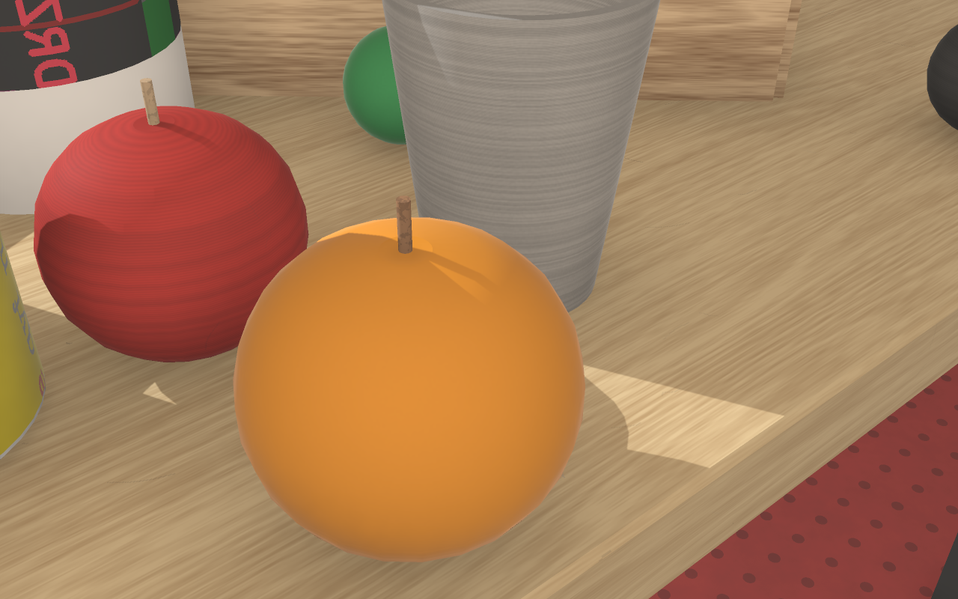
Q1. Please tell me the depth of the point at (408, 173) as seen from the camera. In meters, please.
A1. 0.332m

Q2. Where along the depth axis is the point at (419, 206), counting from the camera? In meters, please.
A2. 0.260m

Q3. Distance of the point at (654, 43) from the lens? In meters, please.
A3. 0.368m

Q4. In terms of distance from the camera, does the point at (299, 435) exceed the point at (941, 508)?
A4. no

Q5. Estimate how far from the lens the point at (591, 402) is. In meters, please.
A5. 0.238m

